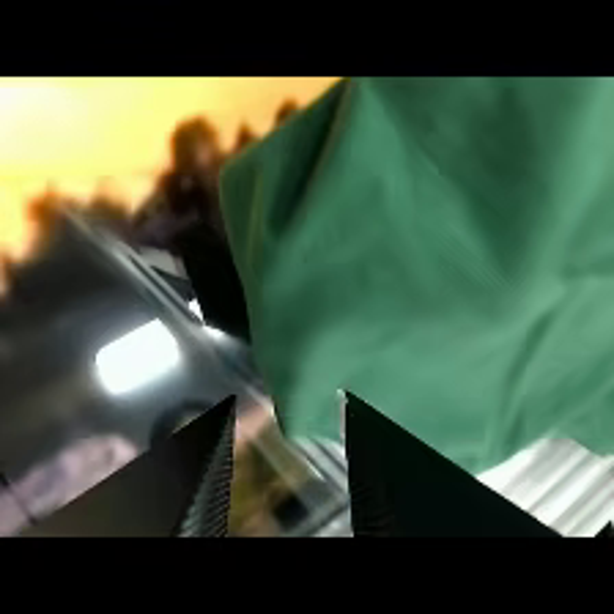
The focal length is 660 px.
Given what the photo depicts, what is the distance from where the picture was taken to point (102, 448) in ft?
0.631

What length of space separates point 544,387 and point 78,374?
0.285 meters

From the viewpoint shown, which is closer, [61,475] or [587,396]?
[61,475]

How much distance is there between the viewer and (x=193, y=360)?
0.196 metres

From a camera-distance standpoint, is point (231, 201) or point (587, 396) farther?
point (587, 396)

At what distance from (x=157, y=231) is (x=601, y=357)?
321 millimetres

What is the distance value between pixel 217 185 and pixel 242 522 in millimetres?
148

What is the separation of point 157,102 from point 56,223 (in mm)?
35

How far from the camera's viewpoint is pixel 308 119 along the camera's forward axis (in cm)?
16.3

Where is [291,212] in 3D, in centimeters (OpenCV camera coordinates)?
(0.1, -2.6, 16.5)

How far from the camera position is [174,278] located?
17.5 cm

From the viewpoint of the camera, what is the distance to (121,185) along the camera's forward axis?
151 millimetres

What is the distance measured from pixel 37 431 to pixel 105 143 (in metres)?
0.080

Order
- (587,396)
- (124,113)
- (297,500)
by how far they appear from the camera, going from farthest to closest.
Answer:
(587,396) → (297,500) → (124,113)

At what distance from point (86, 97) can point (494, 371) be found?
9.54 inches

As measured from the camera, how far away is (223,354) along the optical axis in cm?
20.2

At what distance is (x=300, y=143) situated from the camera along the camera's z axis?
16.4 cm

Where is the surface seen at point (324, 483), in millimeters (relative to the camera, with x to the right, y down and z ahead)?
(17, 72, 286)

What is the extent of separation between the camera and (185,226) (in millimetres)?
168

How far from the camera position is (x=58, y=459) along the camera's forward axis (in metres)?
0.185

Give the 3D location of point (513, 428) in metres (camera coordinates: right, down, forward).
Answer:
(0.128, 0.063, 0.370)

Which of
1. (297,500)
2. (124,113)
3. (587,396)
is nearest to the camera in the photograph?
(124,113)
